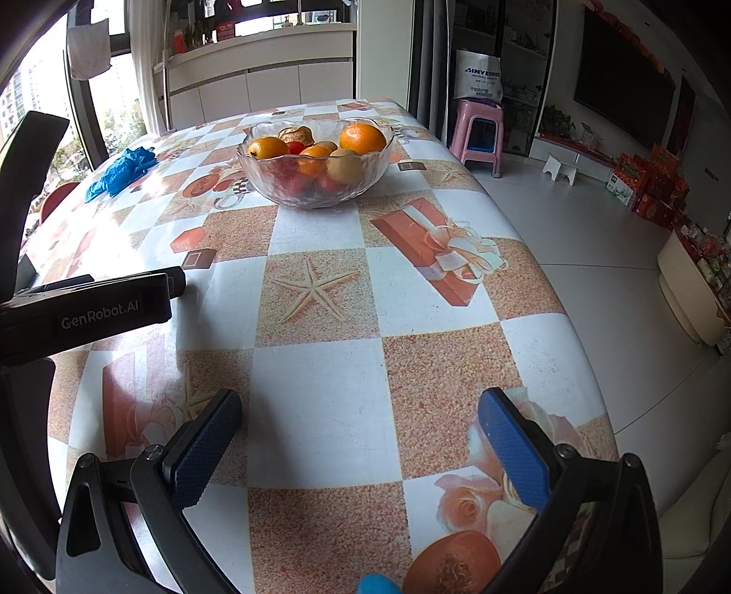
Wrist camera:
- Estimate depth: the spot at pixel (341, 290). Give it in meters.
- 0.152 meters, roughly.
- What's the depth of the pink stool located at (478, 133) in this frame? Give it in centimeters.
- Estimated at 127.9 centimeters.
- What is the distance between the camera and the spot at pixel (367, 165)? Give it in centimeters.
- 17.0 centimeters, roughly.
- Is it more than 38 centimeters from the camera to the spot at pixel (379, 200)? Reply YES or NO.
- NO
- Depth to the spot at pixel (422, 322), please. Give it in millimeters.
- Maybe 138 millimeters.
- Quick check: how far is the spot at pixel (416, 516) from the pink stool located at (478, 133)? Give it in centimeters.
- 176.8 centimeters
